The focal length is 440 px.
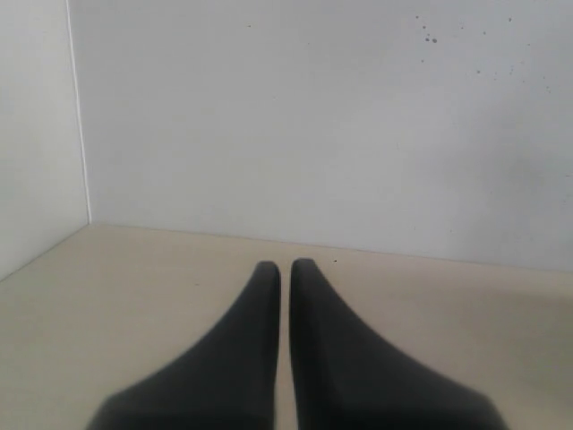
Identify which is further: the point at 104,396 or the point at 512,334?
the point at 512,334

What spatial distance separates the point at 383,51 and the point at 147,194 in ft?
1.402

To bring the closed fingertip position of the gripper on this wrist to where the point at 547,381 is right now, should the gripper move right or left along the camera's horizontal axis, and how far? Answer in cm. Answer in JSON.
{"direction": "right", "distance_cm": 25.1}

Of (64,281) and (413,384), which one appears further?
(64,281)

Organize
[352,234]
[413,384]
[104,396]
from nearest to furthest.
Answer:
1. [413,384]
2. [104,396]
3. [352,234]

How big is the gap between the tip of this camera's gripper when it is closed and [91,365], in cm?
38.9

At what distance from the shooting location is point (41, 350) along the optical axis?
0.451 meters

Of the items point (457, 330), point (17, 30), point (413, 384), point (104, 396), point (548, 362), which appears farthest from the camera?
point (17, 30)

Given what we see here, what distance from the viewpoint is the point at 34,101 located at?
605mm

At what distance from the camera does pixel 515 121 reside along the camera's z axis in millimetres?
592

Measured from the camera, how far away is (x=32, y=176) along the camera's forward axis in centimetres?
62.0

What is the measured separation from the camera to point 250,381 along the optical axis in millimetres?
61

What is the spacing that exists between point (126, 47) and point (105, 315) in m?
0.379

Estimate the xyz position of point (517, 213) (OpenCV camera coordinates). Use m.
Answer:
(0.331, 0.026, 0.633)

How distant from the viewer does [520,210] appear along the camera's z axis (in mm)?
630

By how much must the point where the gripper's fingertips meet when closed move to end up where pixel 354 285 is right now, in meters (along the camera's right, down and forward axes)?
(0.093, 0.089, 0.472)

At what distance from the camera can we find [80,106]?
2.269 ft

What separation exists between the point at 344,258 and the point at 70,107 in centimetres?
47.5

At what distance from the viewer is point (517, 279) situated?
622 mm

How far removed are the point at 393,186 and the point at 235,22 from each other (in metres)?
0.323

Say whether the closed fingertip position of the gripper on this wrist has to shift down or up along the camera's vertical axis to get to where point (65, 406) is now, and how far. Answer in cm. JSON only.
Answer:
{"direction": "down", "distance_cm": 15.0}

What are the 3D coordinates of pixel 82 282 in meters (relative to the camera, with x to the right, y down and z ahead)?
(-0.263, 0.114, 0.579)

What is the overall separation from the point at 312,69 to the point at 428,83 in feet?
0.517

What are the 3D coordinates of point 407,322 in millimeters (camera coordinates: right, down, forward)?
(142, 148, 512)

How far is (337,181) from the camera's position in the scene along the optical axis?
0.661m

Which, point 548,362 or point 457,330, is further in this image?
point 457,330

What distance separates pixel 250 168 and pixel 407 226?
0.837 ft
